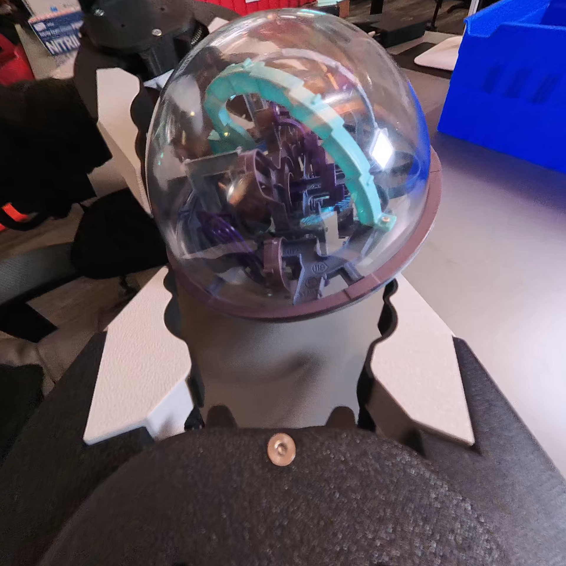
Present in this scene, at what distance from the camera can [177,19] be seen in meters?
0.161

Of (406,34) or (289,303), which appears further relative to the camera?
(406,34)

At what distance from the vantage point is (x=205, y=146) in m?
0.102

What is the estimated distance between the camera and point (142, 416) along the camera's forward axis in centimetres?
5.9

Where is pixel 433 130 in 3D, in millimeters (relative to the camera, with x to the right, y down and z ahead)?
(201, -203, 316)

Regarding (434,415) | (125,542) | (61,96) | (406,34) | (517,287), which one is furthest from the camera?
(406,34)

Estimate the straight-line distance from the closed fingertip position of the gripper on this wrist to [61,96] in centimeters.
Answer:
27.7

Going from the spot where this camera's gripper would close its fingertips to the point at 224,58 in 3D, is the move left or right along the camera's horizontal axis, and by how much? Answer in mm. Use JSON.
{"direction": "left", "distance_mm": 25}

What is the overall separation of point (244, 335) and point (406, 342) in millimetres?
132

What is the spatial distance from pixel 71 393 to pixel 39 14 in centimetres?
116.4

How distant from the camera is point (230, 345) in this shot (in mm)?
185

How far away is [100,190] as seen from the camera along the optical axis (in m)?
0.322

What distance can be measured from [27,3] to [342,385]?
1238 mm

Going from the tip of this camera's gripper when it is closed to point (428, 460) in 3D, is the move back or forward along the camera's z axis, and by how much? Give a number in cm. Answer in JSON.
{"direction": "back", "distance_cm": 10.1}

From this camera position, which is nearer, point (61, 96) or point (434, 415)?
point (434, 415)

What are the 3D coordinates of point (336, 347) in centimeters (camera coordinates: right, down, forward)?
(4.0, 4.8, 17.6)

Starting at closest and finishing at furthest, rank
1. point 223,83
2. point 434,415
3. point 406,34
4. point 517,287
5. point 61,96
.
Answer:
1. point 434,415
2. point 223,83
3. point 517,287
4. point 61,96
5. point 406,34

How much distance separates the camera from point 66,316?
3.510 ft

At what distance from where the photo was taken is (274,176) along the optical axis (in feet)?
0.322

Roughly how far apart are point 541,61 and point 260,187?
12.14 inches

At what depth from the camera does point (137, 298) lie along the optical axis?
0.099 m

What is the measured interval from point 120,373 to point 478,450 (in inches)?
3.65

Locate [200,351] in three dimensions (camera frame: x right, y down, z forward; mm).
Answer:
(-65, 53, 185)

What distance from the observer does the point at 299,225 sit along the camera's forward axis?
0.329 feet

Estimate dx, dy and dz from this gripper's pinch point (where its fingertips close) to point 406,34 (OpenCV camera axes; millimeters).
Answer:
(261, -507, 346)

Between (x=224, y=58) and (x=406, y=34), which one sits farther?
(x=406, y=34)

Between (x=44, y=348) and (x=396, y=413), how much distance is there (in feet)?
1.314
